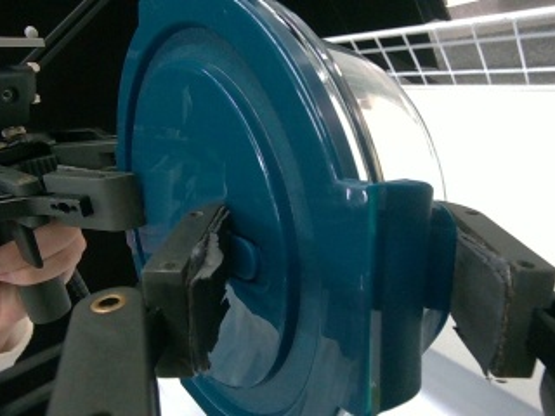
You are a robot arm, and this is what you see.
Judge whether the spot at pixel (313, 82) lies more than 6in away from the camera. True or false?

false

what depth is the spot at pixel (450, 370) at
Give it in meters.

0.350m

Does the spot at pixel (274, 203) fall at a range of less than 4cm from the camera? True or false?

false

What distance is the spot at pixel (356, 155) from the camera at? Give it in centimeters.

7.2cm

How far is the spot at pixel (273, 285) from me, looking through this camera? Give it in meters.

0.088m

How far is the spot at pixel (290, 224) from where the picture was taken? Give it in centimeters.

8.3cm

